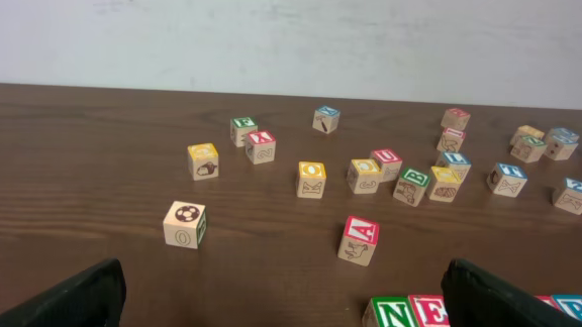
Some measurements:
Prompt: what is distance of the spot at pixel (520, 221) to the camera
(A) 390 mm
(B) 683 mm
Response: A

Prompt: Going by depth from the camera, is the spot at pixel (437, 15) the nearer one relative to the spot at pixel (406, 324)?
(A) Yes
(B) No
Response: B

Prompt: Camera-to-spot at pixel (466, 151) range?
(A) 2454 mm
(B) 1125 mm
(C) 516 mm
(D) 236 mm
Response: C

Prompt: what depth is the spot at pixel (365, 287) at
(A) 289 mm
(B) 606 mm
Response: A

